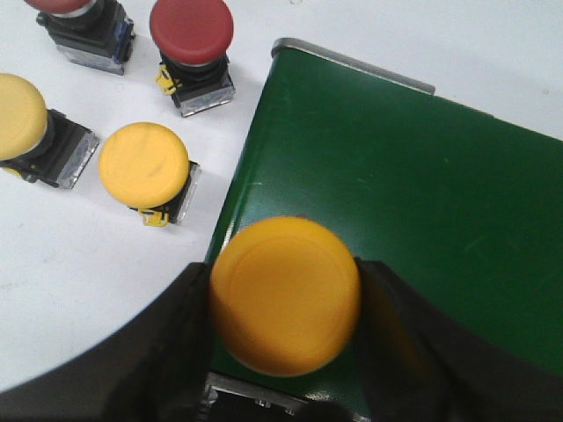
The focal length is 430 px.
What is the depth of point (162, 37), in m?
0.196
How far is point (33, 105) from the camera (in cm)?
18.6
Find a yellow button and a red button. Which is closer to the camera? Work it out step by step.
Yellow button: pixel (284, 294), depth ≈ 10.9 cm
Red button: pixel (190, 30), depth ≈ 19.8 cm
Compare the depths: 10.9 < 19.8
Answer: yellow button
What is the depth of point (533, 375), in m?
0.068
